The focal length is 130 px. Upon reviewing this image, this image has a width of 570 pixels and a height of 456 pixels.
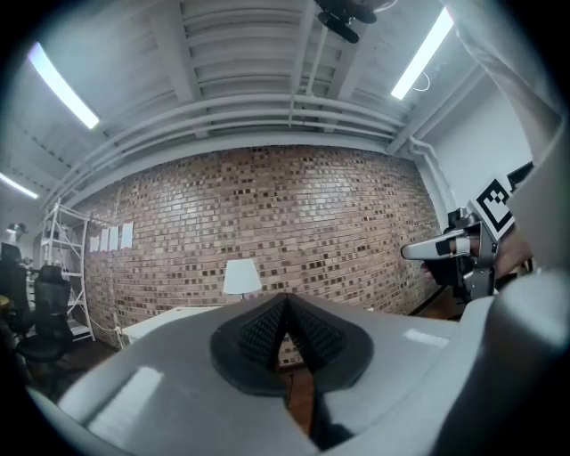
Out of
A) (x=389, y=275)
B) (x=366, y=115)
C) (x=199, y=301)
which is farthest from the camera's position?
(x=366, y=115)

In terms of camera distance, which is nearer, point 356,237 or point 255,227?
point 255,227

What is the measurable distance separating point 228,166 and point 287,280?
128.1 cm

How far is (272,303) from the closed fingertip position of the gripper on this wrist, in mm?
25

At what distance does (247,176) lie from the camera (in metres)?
1.30

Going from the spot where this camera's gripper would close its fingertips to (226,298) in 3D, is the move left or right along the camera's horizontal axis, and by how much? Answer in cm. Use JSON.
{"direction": "left", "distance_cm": 48.8}

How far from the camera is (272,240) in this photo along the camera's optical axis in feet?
3.84

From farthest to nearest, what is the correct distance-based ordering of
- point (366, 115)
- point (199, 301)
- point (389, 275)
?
point (366, 115), point (389, 275), point (199, 301)

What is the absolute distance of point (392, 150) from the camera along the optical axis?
1678mm

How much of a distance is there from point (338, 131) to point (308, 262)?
6.187ft

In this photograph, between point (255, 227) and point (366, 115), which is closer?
point (255, 227)

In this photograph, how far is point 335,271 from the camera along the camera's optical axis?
1.16m

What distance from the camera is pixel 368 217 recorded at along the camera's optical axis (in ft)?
4.42

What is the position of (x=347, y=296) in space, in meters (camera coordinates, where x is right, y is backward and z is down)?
(0.600, -1.113, 0.647)

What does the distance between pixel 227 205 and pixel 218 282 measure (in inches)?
27.63

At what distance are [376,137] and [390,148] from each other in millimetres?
300

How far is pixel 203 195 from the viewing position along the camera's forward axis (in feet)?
3.94

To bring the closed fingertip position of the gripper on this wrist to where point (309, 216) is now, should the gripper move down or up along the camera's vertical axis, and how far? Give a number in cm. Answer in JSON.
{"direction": "up", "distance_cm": 15.5}

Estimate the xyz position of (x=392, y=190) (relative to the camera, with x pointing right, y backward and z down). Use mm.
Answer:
(1488, -1517, -514)

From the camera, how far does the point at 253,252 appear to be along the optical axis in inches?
44.28

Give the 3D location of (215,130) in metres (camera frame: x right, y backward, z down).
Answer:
(-0.928, -1.462, -1.312)

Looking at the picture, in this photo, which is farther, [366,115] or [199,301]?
[366,115]

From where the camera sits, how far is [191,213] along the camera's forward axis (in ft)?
3.75

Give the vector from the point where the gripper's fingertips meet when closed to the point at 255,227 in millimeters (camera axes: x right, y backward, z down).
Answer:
(-265, -1069, -53)

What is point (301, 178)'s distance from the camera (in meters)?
1.37

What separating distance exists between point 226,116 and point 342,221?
5.268ft

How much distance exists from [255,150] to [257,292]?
1.47 m
